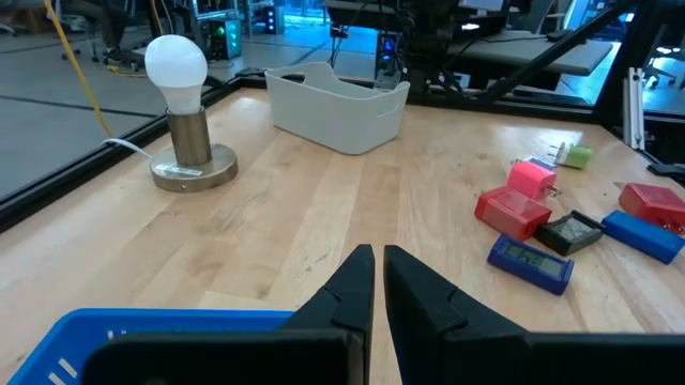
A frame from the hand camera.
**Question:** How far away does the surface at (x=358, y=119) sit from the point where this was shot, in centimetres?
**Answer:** Depth: 46.1 cm.

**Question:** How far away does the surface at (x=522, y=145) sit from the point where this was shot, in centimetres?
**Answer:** Depth: 56.1 cm.

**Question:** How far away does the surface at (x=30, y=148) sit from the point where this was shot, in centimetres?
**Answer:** Depth: 214.4 cm.

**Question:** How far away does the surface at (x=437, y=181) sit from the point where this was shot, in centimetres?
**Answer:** Depth: 44.2 cm.

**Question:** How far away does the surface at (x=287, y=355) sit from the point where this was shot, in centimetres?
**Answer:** Depth: 3.6 cm.

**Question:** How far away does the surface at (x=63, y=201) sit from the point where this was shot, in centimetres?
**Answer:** Depth: 36.1 cm.

